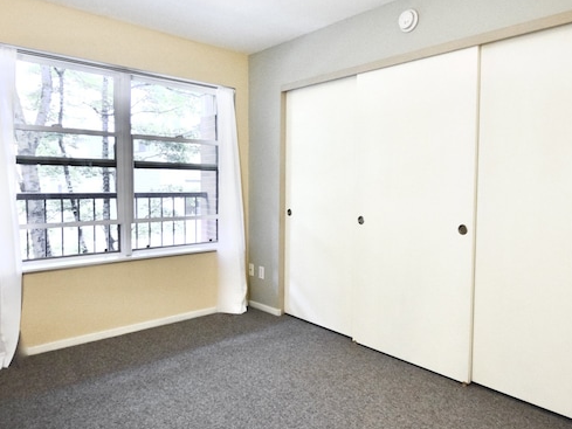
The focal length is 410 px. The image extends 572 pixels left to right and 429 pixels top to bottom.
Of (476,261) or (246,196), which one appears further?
(246,196)

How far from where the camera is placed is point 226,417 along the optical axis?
2047 millimetres

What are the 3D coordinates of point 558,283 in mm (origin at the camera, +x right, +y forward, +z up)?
(1377, 2186, -352)

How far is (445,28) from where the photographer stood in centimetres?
254

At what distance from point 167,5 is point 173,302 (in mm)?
2311

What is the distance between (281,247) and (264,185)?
23.4 inches

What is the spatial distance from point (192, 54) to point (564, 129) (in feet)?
8.89

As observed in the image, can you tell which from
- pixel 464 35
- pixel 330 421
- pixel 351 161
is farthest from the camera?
pixel 351 161

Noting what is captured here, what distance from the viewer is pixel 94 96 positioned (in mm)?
2958

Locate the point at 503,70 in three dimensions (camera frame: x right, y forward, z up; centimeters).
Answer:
(118, 234, 79)

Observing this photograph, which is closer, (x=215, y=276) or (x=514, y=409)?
(x=514, y=409)

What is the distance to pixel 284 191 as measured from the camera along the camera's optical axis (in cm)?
366

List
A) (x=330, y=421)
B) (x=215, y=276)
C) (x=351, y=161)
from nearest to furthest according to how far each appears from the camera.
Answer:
(x=330, y=421)
(x=351, y=161)
(x=215, y=276)

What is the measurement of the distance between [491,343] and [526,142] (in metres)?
1.14

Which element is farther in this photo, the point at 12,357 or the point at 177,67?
the point at 177,67

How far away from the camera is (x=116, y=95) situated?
305 centimetres

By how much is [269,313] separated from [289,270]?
46 cm

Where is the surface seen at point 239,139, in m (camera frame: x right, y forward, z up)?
(-0.45, 3.83, 0.71)

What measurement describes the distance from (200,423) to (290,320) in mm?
1650

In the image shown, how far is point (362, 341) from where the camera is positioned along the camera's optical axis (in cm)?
306

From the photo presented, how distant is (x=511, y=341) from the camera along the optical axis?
235 centimetres

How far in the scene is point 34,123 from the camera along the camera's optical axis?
8.75ft

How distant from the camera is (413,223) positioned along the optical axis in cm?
273
